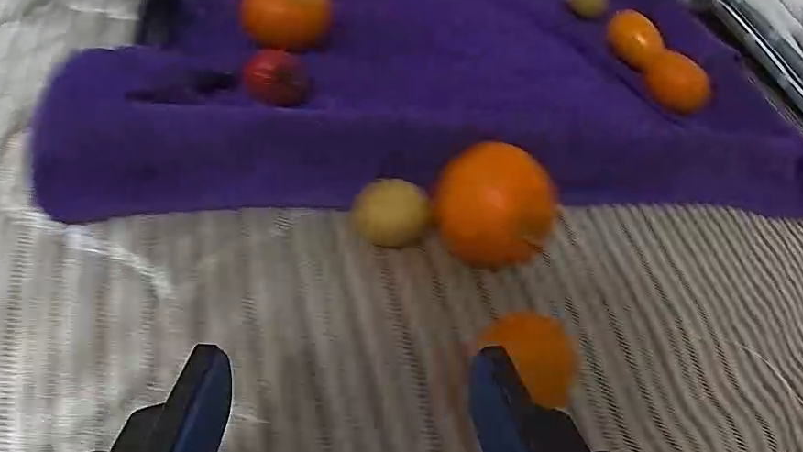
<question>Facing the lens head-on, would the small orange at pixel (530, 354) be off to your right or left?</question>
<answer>Left</answer>
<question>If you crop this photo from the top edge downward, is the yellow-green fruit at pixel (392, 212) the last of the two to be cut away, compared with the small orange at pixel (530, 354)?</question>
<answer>No</answer>
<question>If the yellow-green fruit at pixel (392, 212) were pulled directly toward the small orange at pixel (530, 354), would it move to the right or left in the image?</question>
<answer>Right</answer>
